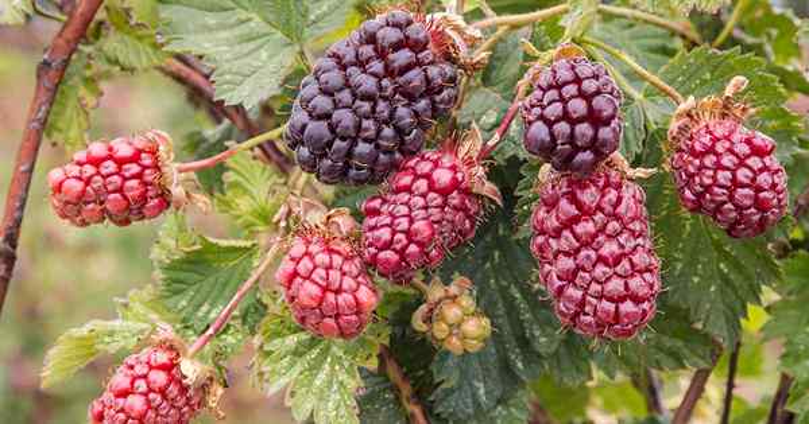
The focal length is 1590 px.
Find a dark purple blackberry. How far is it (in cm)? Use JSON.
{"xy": [371, 100], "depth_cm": 27.9}
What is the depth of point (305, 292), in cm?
27.8
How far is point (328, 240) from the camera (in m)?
0.287
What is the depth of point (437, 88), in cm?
28.1
